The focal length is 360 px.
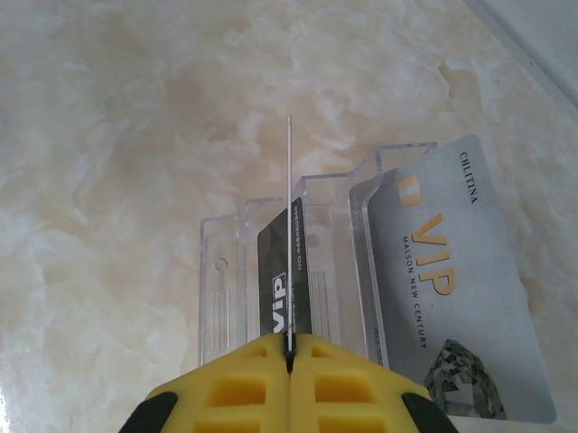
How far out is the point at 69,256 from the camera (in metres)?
0.21

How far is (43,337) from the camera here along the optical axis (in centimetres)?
19.0

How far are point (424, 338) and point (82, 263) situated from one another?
18.7 centimetres

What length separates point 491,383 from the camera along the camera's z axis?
0.326 feet

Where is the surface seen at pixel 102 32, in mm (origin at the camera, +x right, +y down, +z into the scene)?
(-141, -143, 266)

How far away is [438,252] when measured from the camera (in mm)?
118

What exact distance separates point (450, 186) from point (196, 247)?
14.6 centimetres

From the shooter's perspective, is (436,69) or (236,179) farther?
(436,69)

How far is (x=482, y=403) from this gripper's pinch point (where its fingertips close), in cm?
5.7

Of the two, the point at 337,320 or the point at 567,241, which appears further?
the point at 567,241

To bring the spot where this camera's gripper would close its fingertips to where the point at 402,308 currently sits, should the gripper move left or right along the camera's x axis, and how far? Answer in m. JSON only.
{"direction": "right", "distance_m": 0.039}

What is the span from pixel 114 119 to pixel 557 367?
0.31 metres

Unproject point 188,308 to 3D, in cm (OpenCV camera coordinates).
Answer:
(-5.7, 5.0, 19.9)

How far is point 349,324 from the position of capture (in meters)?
0.20

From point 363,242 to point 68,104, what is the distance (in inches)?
8.91

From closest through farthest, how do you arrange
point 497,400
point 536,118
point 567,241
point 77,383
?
point 497,400 → point 77,383 → point 567,241 → point 536,118

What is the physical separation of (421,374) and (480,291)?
33mm

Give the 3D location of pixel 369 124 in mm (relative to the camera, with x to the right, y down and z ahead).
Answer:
(56, -67, 248)

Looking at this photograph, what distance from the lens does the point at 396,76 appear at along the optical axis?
264 mm

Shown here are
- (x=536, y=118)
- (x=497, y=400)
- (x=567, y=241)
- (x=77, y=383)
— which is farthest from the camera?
(x=536, y=118)

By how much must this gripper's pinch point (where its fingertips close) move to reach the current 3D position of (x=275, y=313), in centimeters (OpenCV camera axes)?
(-0.6, 0.5, 6.1)

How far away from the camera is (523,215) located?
0.23 meters

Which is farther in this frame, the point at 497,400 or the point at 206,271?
the point at 206,271

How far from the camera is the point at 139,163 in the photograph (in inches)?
9.01

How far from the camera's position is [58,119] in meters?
0.24

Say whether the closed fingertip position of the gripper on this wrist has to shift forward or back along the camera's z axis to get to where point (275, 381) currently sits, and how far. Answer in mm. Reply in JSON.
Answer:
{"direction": "back", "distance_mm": 26}

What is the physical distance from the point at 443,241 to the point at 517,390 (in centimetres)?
4.6
